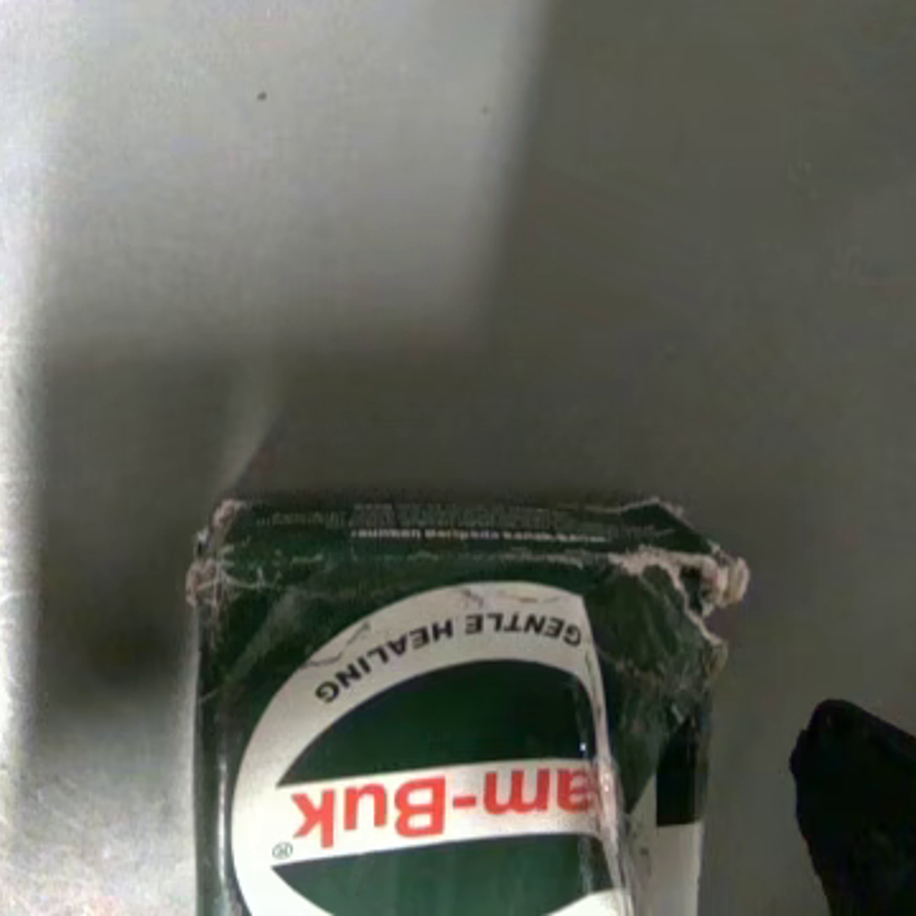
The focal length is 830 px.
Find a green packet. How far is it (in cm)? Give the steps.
Pixel: (461, 657)
Edges: (197, 708), (706, 708)
Span in the image = 706 - 197 = 509 px
Actual span ≈ 5.7 cm
Depth = focal length * actual span / span in the image = 830 * 5.7 / 509 = 9.3 cm
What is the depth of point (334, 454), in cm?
10.9
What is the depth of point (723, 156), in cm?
10.8
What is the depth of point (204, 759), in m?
0.09
